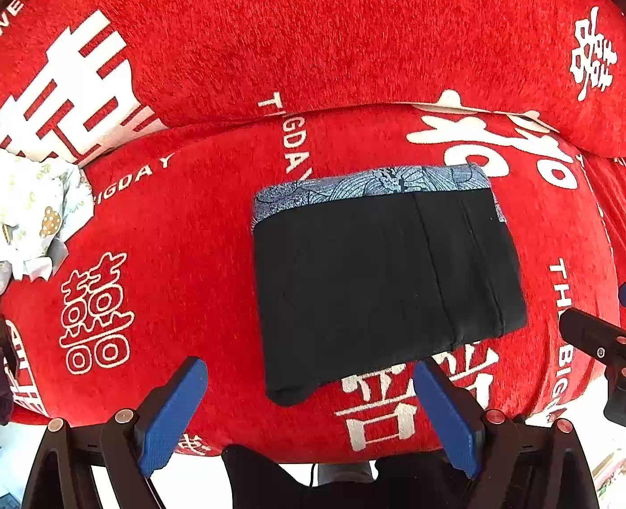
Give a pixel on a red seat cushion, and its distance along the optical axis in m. x=183, y=246, 0.32m
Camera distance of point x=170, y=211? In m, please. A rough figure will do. 0.33m
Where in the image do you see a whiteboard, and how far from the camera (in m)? not in frame
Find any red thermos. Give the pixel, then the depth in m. red thermos not visible
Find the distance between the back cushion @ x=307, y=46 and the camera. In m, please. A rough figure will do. 0.24m
